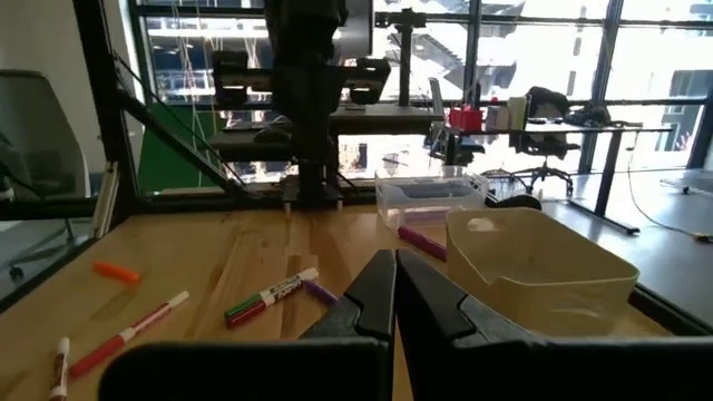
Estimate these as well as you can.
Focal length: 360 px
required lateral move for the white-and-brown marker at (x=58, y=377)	left
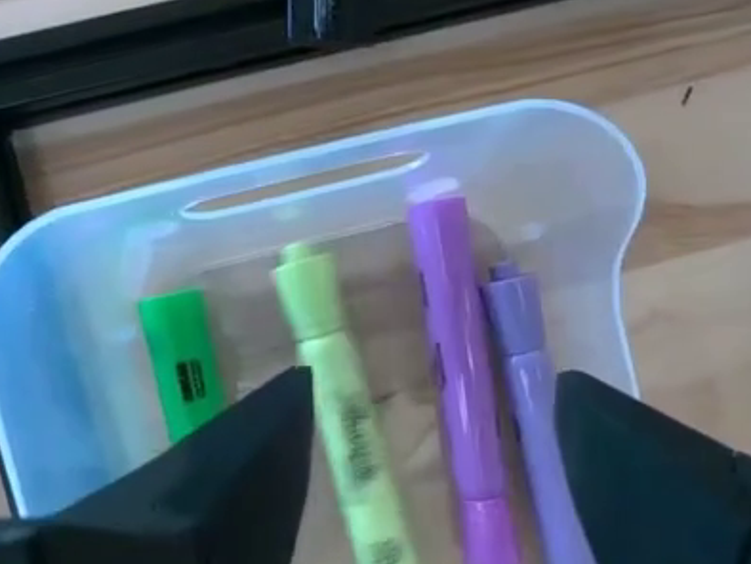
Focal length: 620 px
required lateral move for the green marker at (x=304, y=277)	left
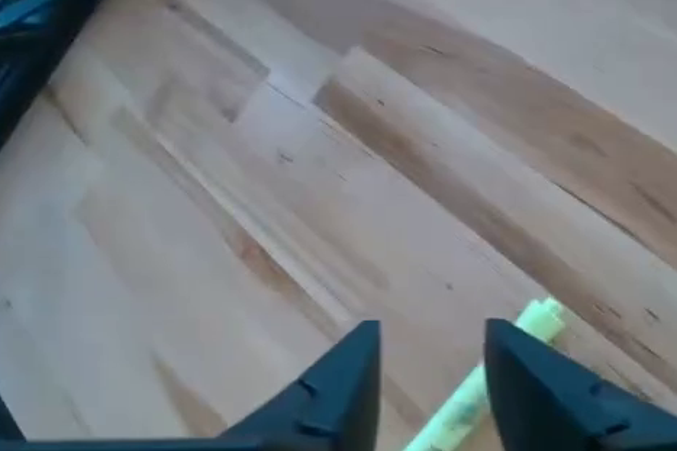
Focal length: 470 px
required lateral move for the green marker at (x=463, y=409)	right
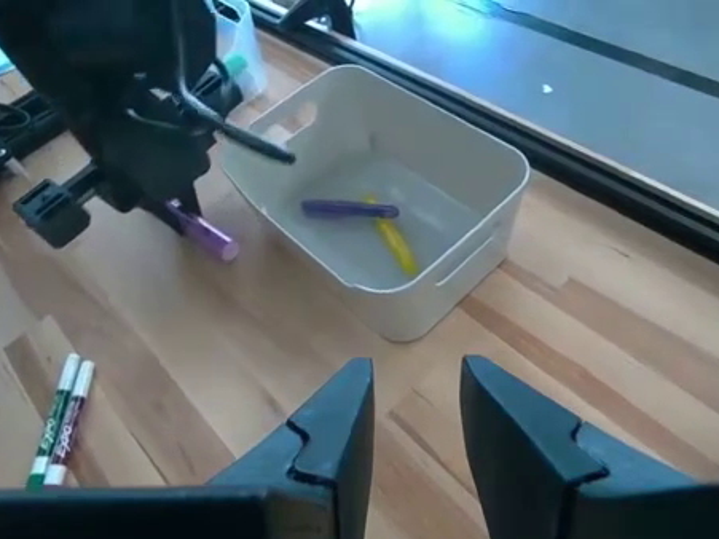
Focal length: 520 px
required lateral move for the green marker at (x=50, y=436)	left
